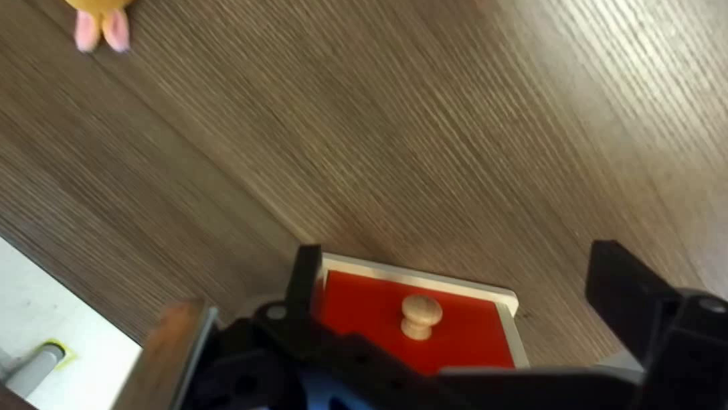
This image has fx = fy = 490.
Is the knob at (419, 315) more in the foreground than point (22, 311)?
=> Yep.
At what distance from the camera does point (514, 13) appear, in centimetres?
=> 27.3 centimetres.
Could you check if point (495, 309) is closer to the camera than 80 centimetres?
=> Yep.
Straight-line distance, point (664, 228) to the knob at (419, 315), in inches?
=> 6.9 inches.
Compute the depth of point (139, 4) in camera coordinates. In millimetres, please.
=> 287 millimetres.
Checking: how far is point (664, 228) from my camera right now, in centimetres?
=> 31.7 centimetres.
